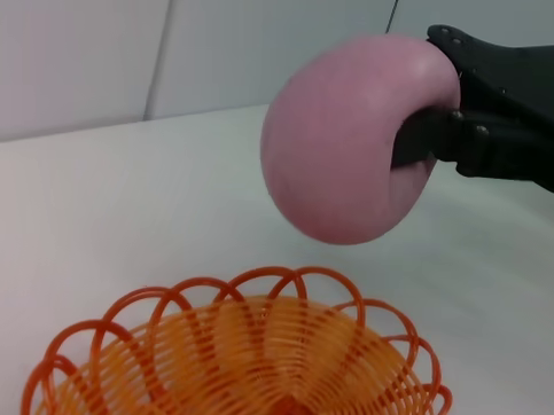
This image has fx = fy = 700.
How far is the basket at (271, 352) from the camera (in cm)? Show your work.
True span ≈ 15.9 cm
Edges: (53, 341), (424, 341)
Apparent span = 424 − 53 = 371 px
Distance = focal length × true span ÷ apparent span = 700 × 15.9 ÷ 371 = 30.0 cm
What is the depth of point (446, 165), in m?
0.717
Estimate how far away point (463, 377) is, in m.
0.373
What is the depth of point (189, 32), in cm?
58.5
